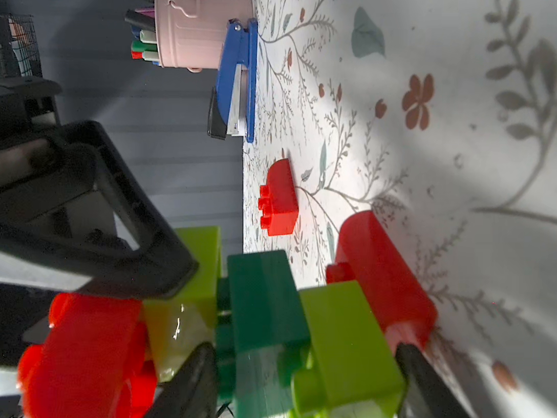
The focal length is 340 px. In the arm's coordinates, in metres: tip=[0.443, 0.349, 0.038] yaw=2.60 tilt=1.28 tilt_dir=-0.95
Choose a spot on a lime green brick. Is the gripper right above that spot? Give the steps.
Lime green brick: at (349, 387)
Spot straight below the gripper: (314, 363)
Offset right in the picture ≈ 0.018 m
Offset up in the picture ≈ 0.005 m (measured parallel to the ground, though from here the point appears below the landing spot)
Picture right, in the arm's axes = (cos(yaw), sin(yaw)) = (cos(2.60), sin(2.60)) = (-0.857, 0.516)
Picture up, in the arm's axes = (-sin(yaw), cos(yaw)) = (-0.516, -0.857)
Move = offset right × picture right + offset up × picture up = 0.018 × (-0.857, 0.516) + 0.005 × (-0.516, -0.857) = (-0.018, 0.005) m
New position = tip + move = (0.443, 0.349) + (-0.018, 0.005) = (0.425, 0.354) m
Distance to move = √((-0.018)² + 0.005²) = 0.019 m
Lined up (within 0.02 m)? 0.019 < 0.02, so yes
